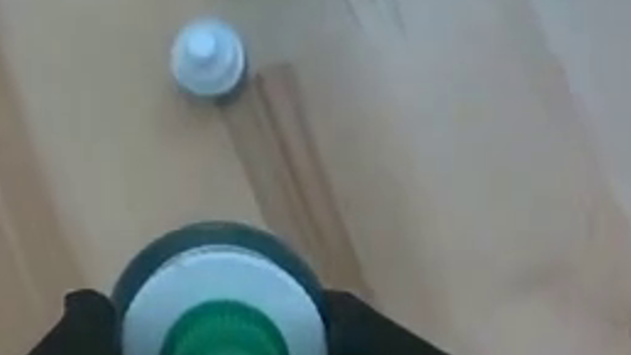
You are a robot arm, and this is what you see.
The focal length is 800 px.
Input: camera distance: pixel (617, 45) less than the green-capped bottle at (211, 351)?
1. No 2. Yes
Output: 1.
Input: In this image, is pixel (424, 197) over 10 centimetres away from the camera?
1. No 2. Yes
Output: 2.
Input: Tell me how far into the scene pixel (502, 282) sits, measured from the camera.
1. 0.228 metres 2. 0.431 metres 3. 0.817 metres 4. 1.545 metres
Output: 1.
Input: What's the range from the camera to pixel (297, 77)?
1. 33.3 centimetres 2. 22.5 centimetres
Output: 2.
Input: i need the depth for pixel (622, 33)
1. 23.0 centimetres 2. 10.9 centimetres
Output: 1.
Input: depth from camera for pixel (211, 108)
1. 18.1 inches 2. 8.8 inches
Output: 2.
